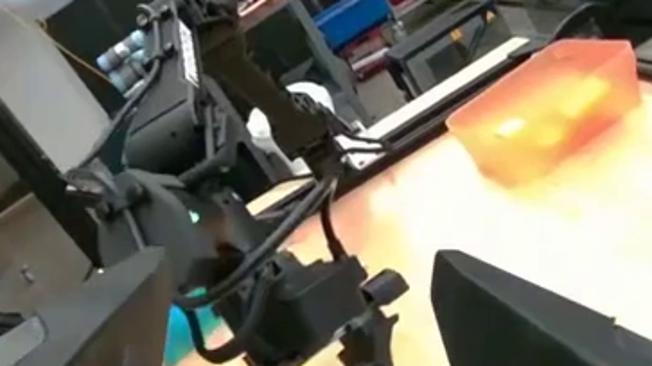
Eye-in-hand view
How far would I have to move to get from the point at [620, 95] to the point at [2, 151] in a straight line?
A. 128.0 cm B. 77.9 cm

B

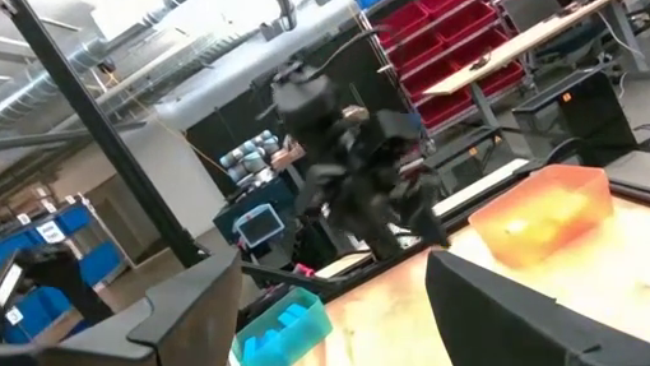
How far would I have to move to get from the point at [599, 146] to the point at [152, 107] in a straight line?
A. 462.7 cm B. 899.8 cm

A

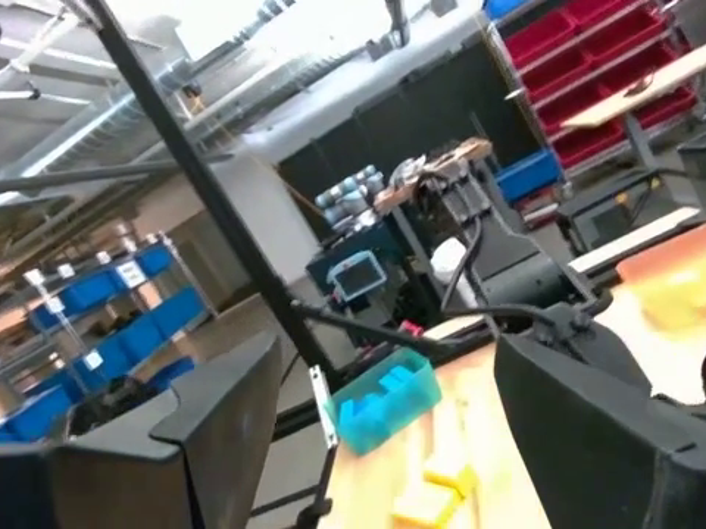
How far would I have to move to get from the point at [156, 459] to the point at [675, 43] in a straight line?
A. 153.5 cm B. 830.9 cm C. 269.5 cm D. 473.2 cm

D

